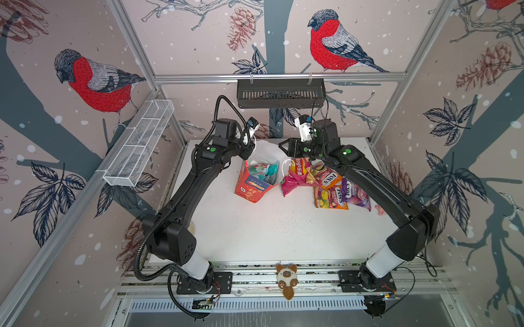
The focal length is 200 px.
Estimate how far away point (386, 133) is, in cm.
117.8
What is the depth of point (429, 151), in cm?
81.4
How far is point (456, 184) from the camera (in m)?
0.699
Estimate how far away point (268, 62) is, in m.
0.929
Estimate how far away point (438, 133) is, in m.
0.764
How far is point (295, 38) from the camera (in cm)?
85.1
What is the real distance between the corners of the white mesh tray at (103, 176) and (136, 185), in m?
0.097
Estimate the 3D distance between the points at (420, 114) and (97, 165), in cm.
126.9
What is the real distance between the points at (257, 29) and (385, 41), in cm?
54.7
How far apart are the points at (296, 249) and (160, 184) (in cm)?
74.8
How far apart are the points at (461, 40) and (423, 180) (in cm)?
53.0
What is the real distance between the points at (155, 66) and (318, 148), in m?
0.833
